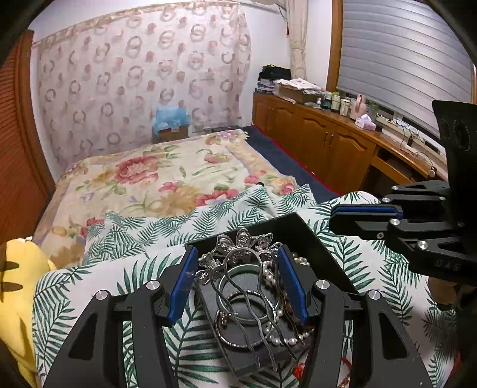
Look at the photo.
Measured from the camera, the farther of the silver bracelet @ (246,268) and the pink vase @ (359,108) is the pink vase.
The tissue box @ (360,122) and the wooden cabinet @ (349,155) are 0.267m apart.
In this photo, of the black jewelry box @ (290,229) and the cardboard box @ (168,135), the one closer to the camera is the black jewelry box.
